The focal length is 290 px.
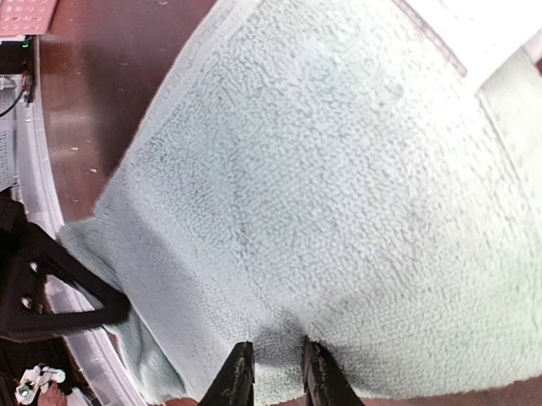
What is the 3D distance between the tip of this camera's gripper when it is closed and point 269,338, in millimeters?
8

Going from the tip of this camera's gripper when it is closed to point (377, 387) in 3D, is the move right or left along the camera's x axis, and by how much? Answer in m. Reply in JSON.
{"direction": "right", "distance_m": 0.034}

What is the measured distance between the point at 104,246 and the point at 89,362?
1.496ft

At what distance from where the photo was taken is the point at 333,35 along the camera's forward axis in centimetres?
7.0

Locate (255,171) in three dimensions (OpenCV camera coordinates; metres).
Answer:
(-0.006, -0.010, 0.093)

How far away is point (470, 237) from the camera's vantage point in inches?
2.45

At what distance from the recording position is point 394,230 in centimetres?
7.3

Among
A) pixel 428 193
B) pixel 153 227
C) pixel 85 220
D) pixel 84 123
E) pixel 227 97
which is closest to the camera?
pixel 428 193

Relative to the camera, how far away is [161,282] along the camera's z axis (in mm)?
133

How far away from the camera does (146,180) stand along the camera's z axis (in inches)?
4.97

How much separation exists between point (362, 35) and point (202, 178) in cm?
7.4

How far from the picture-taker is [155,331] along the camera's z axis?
0.472ft

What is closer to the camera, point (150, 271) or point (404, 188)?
point (404, 188)

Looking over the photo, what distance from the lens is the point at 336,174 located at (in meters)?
0.08

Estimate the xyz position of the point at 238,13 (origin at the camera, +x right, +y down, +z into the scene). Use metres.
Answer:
(-0.012, -0.063, 0.082)

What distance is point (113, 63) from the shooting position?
5.78 inches

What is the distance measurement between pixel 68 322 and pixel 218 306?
0.311 feet

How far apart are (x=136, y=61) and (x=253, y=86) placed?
0.291 ft

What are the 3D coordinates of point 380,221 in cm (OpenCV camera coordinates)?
(2.8, 0.5, 7.4)

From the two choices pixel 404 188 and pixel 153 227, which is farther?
pixel 153 227

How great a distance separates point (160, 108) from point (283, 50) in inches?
2.51

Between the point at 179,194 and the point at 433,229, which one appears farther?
the point at 179,194

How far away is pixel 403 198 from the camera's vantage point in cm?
7.0

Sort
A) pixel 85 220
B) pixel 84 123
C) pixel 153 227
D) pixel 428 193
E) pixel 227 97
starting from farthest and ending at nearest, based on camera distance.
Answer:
pixel 84 123 → pixel 85 220 → pixel 153 227 → pixel 227 97 → pixel 428 193

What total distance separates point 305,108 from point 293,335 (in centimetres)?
7.5

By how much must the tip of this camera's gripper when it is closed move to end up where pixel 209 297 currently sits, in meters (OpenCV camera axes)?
(-0.029, -0.014, 0.022)

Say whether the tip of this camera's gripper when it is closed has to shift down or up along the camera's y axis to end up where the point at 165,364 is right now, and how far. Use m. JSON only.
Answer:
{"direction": "down", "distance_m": 0.041}
